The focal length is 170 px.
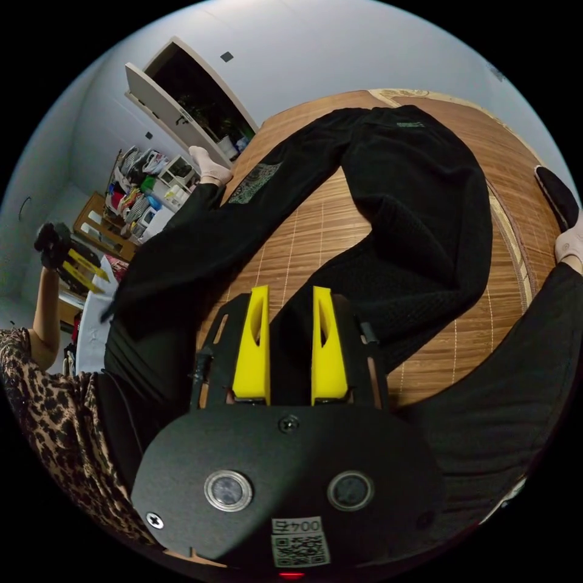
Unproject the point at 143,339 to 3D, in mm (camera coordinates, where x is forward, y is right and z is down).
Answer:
(264, -313, 91)

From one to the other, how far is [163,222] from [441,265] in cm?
304.3

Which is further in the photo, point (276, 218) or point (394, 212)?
point (276, 218)

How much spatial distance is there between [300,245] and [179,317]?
1.004ft

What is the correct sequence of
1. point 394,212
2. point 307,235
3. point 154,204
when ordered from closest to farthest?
1. point 394,212
2. point 307,235
3. point 154,204

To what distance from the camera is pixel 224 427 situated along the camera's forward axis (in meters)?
0.04

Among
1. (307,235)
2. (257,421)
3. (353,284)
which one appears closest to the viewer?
(257,421)

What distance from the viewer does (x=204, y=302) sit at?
0.38m

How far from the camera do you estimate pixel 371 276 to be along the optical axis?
8.95 inches

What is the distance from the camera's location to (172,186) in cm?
183.0

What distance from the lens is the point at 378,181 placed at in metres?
0.27

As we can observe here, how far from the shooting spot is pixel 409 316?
0.16 m

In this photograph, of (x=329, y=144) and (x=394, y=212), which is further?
(x=329, y=144)

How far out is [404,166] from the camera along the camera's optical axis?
0.25 m

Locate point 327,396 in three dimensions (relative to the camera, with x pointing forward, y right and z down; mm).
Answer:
(60, 14, 40)

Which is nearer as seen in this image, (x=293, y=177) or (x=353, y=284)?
(x=353, y=284)

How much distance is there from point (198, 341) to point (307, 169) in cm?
49.8

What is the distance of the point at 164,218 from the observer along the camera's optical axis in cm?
200.2

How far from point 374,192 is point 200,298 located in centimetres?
45.7

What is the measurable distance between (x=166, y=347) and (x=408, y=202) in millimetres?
547

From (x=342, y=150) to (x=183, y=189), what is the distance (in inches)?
105.85

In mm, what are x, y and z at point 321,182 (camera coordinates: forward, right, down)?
(341, 66, -265)

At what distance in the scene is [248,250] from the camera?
13.90 inches
